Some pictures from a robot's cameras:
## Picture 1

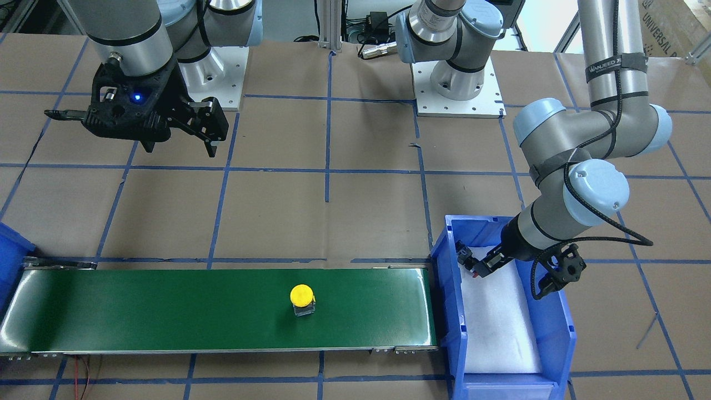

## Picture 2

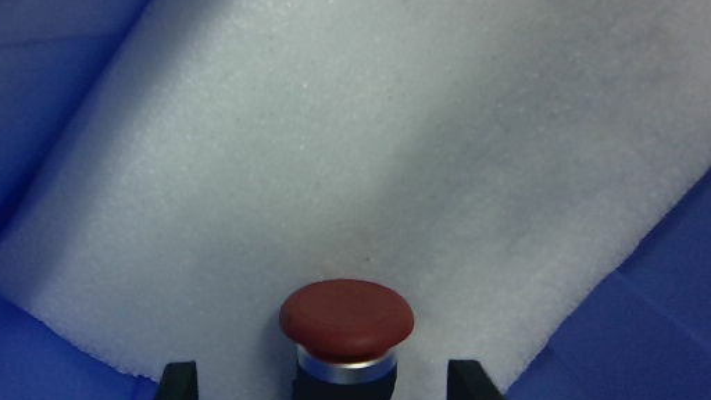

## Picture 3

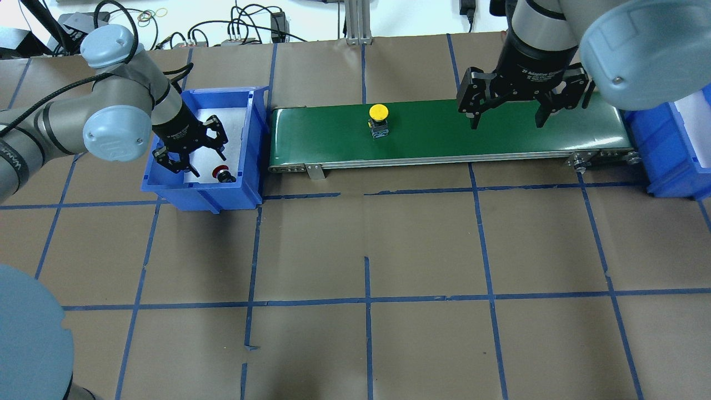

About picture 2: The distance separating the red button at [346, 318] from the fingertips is three centimetres.
